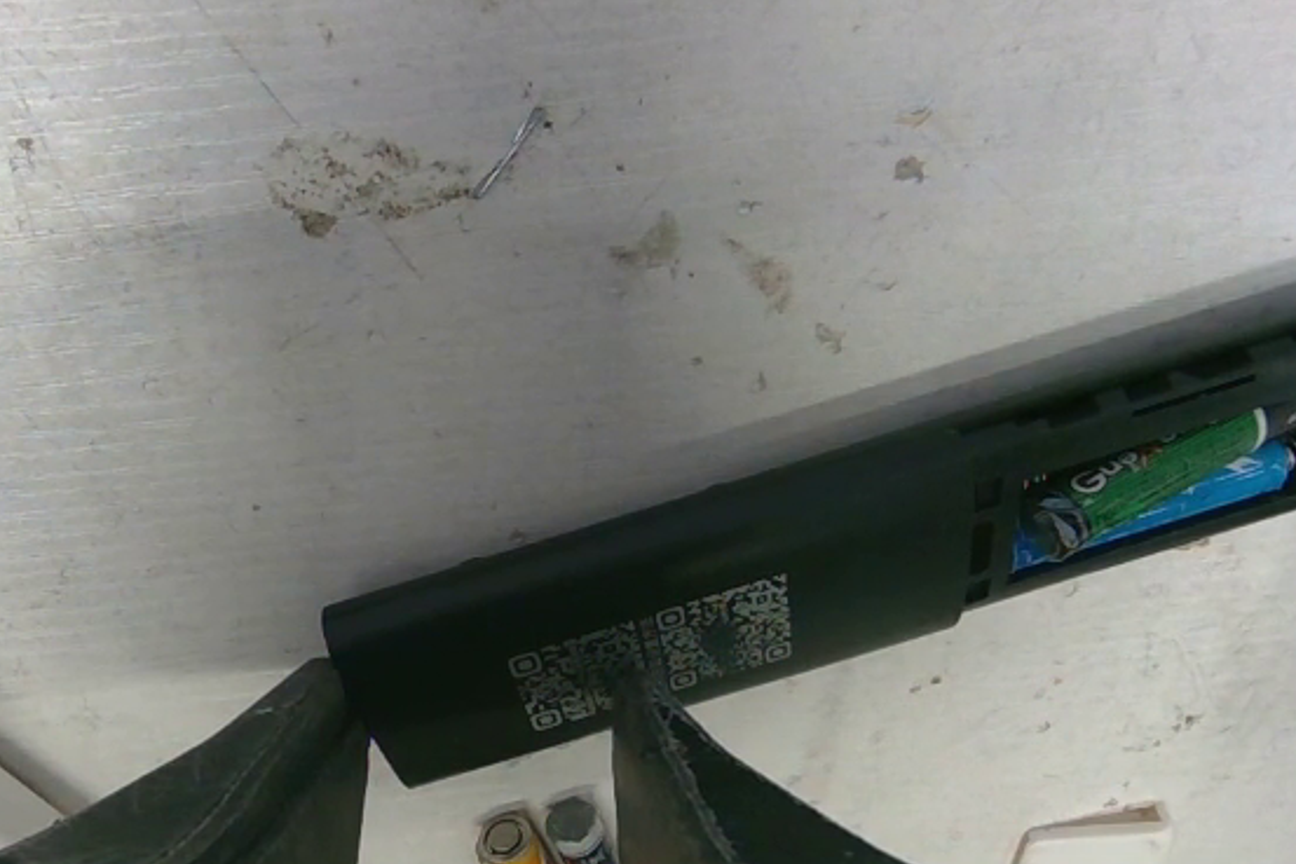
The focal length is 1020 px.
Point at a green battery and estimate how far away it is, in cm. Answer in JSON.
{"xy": [1114, 488], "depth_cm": 14.0}
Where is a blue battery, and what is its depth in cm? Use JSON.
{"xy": [1252, 476], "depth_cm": 14.6}
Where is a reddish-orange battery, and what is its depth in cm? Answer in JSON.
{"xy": [507, 844], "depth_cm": 18.3}
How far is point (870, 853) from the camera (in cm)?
8.1
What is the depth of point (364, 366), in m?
0.127
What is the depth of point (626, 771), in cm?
12.3
